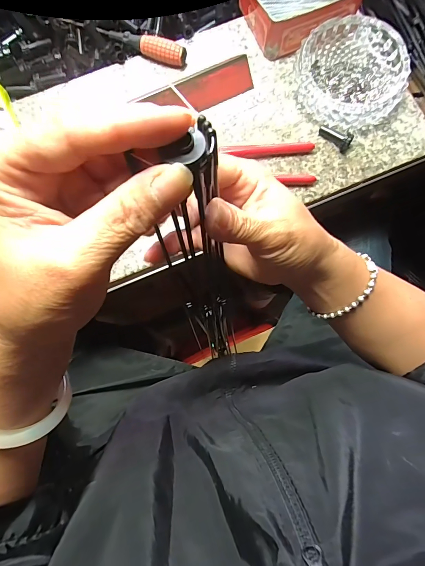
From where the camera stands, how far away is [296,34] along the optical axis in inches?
14.62

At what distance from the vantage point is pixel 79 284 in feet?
0.384

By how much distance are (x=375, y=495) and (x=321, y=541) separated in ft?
0.148

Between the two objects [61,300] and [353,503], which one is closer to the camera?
[61,300]

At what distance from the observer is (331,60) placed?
15.00 inches

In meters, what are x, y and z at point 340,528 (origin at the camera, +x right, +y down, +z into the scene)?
(0.069, 0.133, 0.174)

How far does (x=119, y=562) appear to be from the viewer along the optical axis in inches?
7.07

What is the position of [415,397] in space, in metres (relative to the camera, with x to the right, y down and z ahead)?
(0.148, 0.083, 0.235)

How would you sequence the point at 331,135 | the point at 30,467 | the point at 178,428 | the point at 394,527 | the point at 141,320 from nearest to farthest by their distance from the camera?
1. the point at 394,527
2. the point at 30,467
3. the point at 178,428
4. the point at 331,135
5. the point at 141,320

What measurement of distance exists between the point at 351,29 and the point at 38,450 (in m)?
0.525

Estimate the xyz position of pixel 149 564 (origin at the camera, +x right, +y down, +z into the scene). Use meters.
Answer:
(-0.035, 0.156, 0.179)

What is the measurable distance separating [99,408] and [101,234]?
1.399 feet

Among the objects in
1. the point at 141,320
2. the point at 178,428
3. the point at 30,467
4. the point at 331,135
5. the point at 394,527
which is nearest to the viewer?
the point at 394,527

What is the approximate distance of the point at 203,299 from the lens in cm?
86.2

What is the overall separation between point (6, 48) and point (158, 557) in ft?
1.728

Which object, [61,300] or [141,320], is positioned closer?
[61,300]

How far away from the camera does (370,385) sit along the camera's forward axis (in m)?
0.260

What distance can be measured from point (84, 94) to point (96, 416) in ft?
1.412

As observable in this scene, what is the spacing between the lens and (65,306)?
0.401 feet

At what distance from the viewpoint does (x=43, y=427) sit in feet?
0.638

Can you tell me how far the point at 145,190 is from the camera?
11.9 cm

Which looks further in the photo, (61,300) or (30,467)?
(30,467)

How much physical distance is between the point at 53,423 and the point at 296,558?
15.4cm
